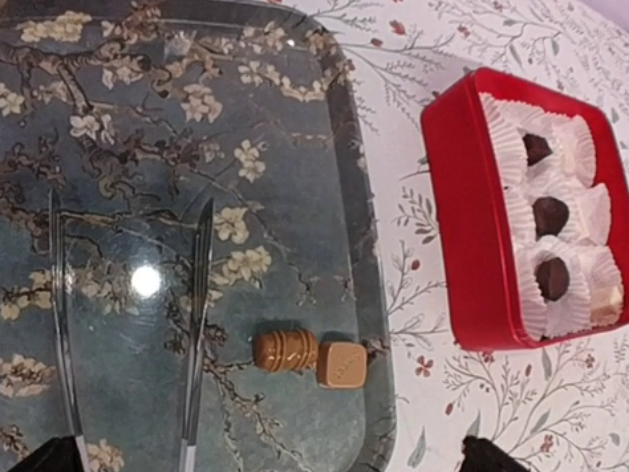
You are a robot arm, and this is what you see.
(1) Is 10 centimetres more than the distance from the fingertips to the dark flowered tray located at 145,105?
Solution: Nope.
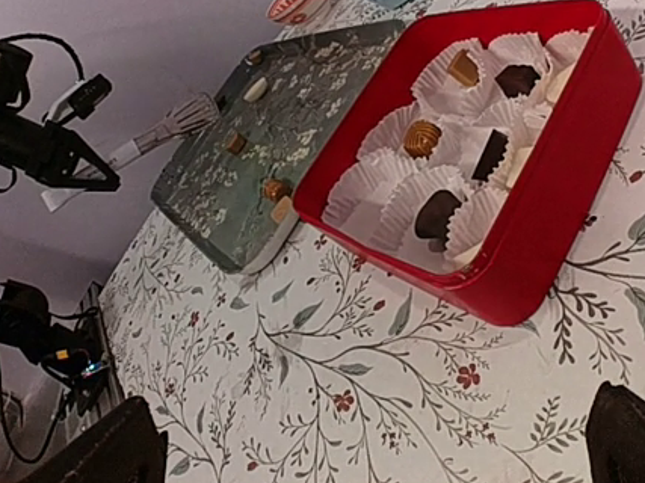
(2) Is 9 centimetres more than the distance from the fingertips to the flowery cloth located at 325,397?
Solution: Nope.
